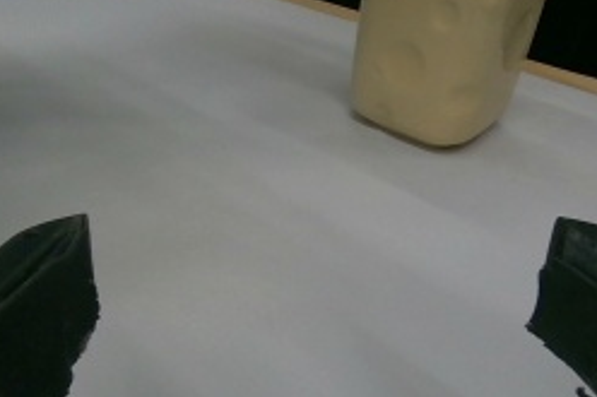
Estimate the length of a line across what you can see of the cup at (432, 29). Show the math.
Actual span ≈ 9.5 cm
Edges: (359, 18), (527, 45)
Span in pixels = √((527 - 359)² + (45 - 18)²) = 170 px
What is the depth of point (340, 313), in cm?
20.5
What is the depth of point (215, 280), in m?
0.217
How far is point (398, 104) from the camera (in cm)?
30.6
